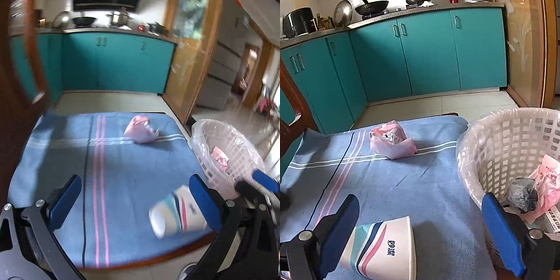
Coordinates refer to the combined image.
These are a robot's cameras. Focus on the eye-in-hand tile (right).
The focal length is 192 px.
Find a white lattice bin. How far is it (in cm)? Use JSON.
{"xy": [549, 143], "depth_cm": 33.9}
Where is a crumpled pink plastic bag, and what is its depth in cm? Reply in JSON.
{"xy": [391, 143], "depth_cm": 32.0}
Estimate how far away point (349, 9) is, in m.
1.321
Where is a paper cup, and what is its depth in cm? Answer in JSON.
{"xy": [384, 250], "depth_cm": 18.0}
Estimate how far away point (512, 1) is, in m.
0.950
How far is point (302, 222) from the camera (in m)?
0.270
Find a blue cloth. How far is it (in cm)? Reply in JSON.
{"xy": [400, 187], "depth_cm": 30.0}
